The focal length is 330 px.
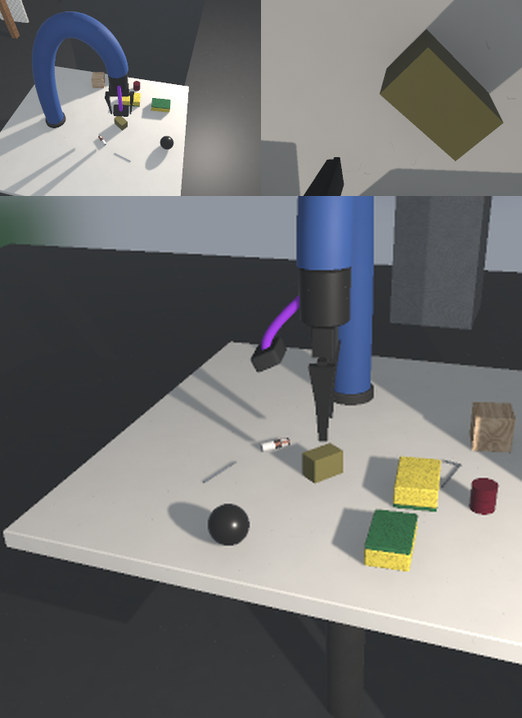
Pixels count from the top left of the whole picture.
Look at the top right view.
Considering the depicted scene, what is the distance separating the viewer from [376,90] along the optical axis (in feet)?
0.670

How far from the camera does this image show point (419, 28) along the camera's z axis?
0.614 ft

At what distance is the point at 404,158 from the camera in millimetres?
223

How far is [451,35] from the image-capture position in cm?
18.7

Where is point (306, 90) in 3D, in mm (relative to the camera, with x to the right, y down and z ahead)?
(-51, -4, 208)

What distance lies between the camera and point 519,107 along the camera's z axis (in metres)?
0.202

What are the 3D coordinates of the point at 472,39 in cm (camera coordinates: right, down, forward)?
(4.6, -3.4, 18.7)

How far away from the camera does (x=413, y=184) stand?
0.757 feet

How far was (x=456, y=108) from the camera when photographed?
0.162m

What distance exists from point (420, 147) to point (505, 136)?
0.186 ft

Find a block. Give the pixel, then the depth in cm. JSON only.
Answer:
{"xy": [439, 97], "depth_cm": 16.0}

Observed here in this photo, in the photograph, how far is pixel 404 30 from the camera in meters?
0.188
